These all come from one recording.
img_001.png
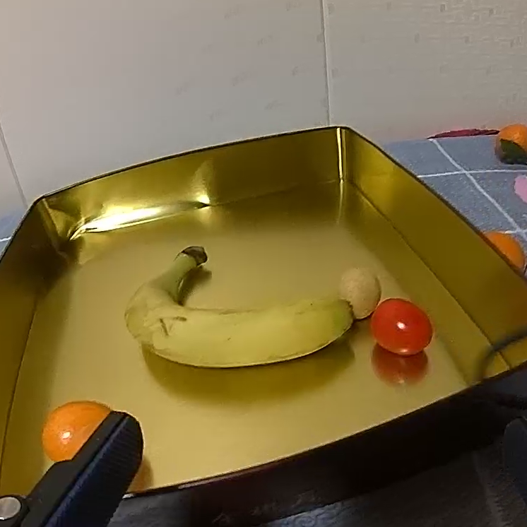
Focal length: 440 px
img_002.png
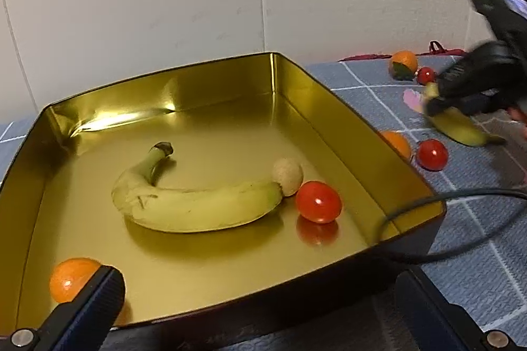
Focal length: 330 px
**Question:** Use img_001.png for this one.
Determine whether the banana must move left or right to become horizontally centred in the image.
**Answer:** right

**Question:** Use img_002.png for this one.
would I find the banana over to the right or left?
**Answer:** left

